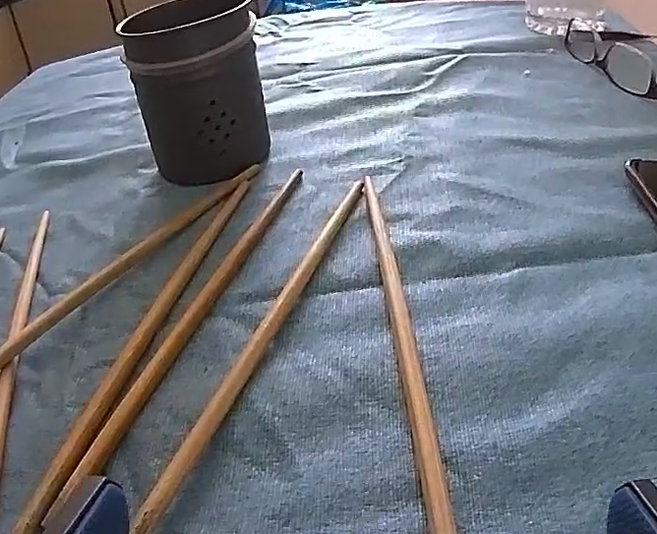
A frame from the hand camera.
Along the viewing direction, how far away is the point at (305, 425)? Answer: The depth is 20.5 centimeters.
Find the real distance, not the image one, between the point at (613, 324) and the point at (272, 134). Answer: 26.2 centimeters
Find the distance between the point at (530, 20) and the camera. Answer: About 53.8 centimeters from the camera.
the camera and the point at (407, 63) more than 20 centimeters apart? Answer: yes
